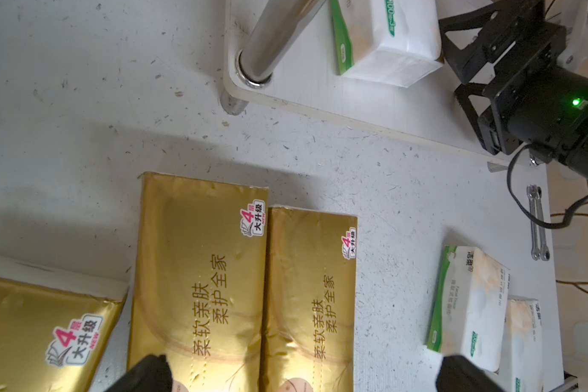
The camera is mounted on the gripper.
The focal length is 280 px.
end effector to the chrome shelf leg at <286, 12> axial - 0.125 m
the chrome shelf leg at <286, 12> L/R - left
